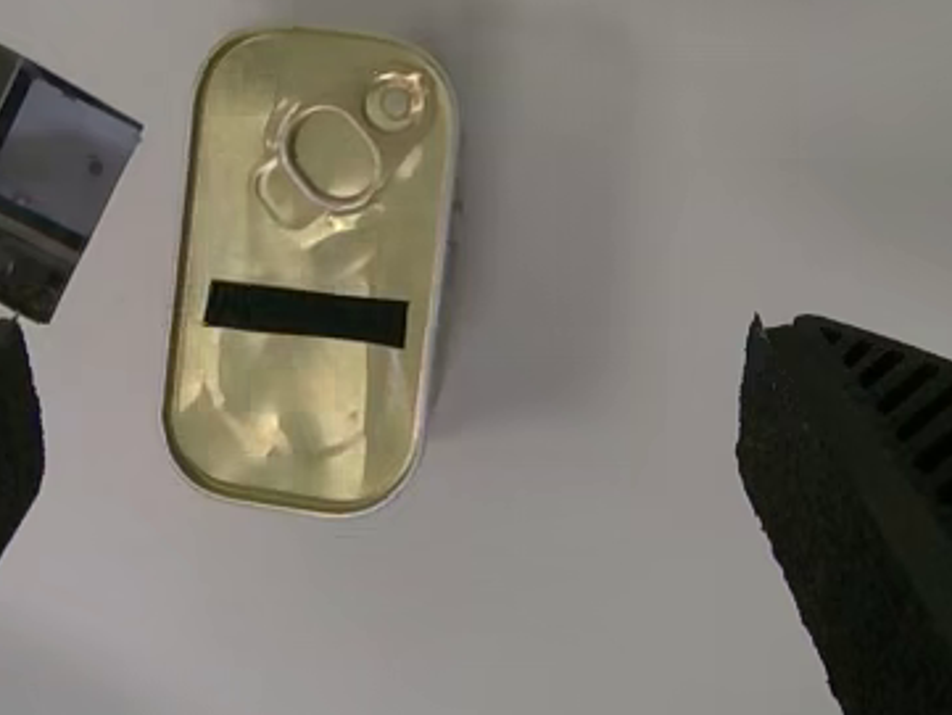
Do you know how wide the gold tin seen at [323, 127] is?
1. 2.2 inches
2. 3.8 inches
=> 1.
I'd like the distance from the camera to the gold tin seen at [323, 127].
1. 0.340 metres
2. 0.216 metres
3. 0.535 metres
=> 2.
